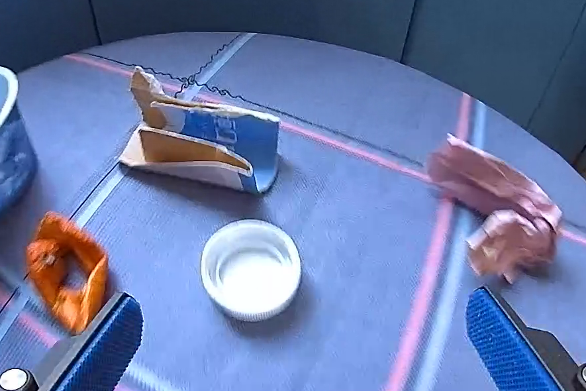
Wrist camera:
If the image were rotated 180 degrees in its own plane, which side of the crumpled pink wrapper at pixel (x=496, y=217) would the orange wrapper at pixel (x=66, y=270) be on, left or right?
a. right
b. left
a.

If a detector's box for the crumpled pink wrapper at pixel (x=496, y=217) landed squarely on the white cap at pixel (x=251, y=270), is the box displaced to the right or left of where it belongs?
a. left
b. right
a.

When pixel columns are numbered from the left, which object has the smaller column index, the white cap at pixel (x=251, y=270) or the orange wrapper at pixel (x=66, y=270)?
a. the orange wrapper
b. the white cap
a.

